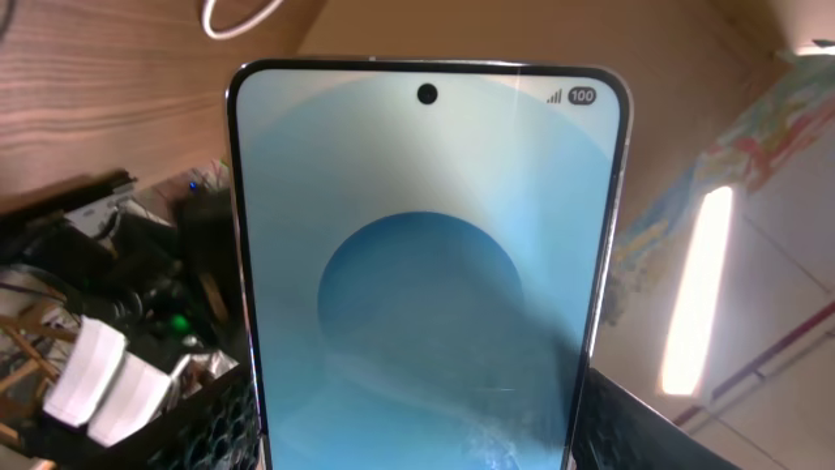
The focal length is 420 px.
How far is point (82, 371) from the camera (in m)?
0.469
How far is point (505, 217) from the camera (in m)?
0.076
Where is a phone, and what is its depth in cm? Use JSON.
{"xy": [427, 170], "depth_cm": 7.3}
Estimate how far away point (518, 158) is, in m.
0.072
